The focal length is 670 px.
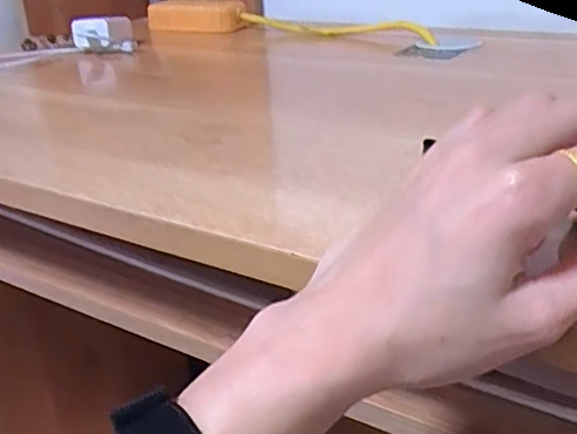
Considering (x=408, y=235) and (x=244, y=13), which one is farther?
(x=244, y=13)

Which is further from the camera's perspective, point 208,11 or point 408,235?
point 208,11

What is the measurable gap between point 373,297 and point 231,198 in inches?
5.57

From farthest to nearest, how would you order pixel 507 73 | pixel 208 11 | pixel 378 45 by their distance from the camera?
1. pixel 208 11
2. pixel 378 45
3. pixel 507 73

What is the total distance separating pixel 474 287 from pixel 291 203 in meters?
0.138

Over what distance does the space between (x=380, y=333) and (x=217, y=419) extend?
5.9 cm

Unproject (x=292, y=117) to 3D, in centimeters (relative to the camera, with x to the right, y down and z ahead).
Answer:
(0.6, -13.6, 91.8)

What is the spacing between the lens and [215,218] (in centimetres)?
32.5

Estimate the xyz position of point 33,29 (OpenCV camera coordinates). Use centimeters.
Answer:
(-31.4, -23.0, 82.1)

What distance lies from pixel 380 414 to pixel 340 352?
5.66 inches

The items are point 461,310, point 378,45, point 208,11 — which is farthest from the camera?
point 208,11

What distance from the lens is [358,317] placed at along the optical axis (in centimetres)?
22.1

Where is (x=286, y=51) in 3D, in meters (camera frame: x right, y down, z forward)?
(-0.002, -0.213, 0.861)

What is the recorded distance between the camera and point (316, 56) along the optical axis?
0.809m

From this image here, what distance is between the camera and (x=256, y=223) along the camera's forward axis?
317mm

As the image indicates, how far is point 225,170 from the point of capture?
0.381 meters

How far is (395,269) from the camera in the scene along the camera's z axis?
0.728ft

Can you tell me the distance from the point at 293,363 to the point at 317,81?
0.646 m

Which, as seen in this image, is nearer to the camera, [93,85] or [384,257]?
[384,257]

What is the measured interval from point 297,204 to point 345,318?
0.382 ft

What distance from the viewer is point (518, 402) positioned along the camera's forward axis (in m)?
0.342

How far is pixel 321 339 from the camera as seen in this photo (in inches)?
8.71

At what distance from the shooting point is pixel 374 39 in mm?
718
